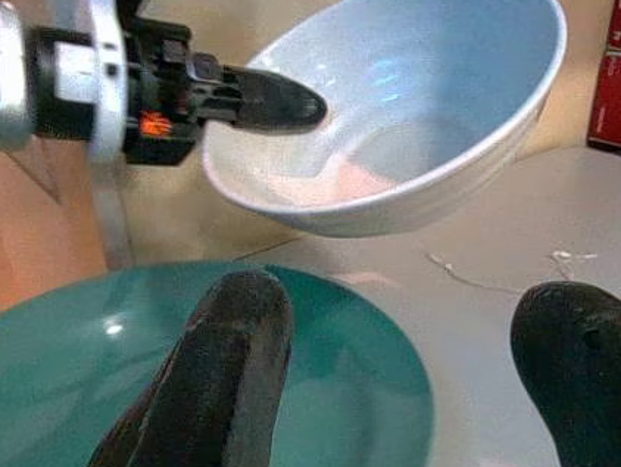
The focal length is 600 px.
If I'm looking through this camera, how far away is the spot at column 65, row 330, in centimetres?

~32.9 centimetres.

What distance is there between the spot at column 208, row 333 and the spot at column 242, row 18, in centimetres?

~37.5 centimetres.

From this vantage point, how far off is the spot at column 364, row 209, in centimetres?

~21.4 centimetres.

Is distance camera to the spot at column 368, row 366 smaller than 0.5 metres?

Yes.

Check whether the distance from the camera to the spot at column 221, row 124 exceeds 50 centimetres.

No.

